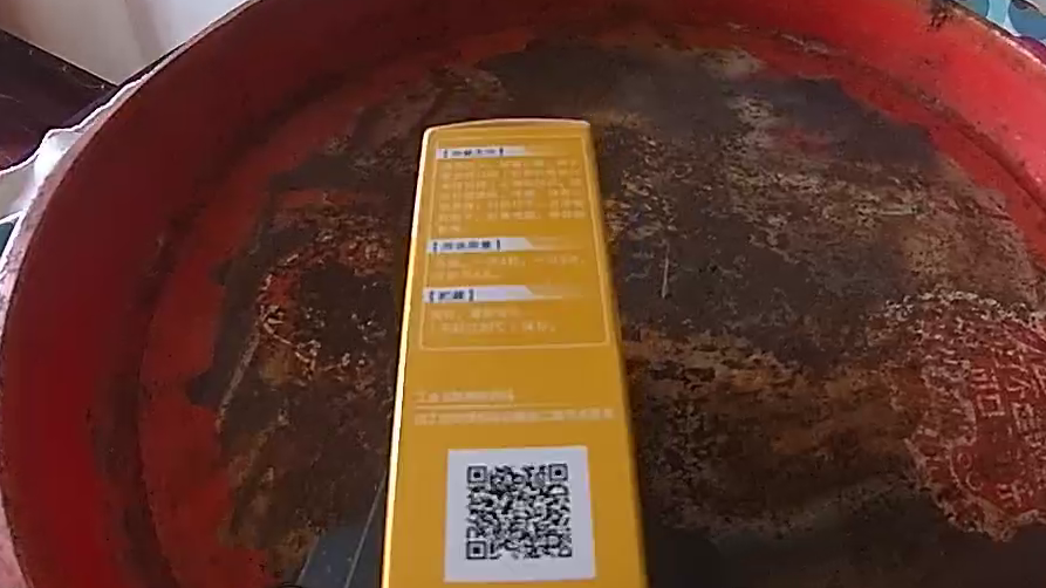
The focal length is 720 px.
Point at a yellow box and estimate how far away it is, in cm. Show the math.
Location: (514, 373)
Edge pixels: (394, 402), (629, 402)
Apparent span = 629 - 394 = 235 px
Real span ~ 3.2 cm
Depth = focal length * real span / apparent span = 720 * 3.2 / 235 = 9.8 cm
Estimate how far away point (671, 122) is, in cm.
22.7
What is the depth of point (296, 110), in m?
0.23
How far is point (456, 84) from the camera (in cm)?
24.2
